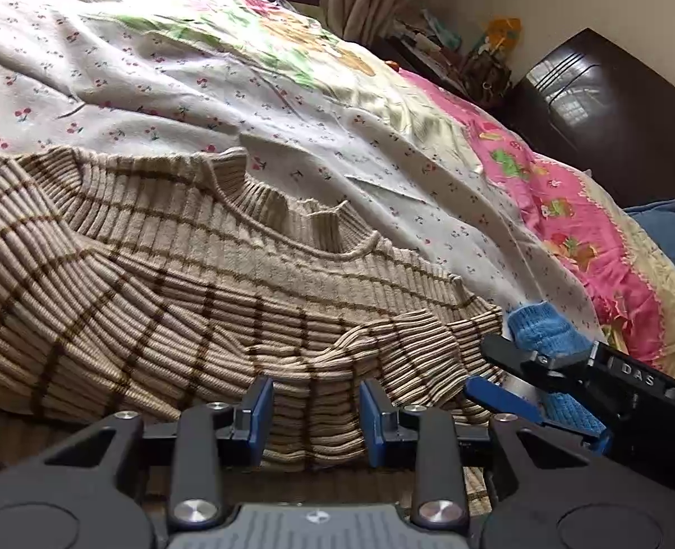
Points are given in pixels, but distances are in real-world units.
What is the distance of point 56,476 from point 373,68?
37.69 inches

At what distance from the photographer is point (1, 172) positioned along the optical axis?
16.0cm

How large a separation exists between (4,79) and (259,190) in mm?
236

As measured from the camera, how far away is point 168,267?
0.21 meters

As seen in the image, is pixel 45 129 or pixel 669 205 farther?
pixel 669 205

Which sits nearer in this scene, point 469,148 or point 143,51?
point 143,51

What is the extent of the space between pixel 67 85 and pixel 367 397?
0.34 m

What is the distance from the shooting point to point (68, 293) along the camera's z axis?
15.1cm

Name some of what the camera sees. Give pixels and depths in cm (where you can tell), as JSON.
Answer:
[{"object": "cluttered bedside shelf", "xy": [471, 51]}, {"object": "blue knitted garment", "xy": [544, 329], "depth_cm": 37.4}, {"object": "beige ribbed sweater", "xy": [133, 293], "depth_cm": 17.7}, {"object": "cherry-print bed sheet", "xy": [145, 85], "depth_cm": 31.0}, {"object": "dark headboard", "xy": [621, 124], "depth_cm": 102.1}]

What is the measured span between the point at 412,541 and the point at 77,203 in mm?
230

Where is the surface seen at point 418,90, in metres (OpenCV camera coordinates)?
(0.204, -0.455, 0.954)

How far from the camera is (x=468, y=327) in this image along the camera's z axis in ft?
1.04

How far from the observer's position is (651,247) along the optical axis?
75.1cm

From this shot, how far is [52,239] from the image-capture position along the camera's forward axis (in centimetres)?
15.8

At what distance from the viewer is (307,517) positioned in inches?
2.30

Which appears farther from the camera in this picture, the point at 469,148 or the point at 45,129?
the point at 469,148

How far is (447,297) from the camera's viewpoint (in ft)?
1.16

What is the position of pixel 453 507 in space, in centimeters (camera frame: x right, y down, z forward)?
(2.0, 3.9, 6.1)
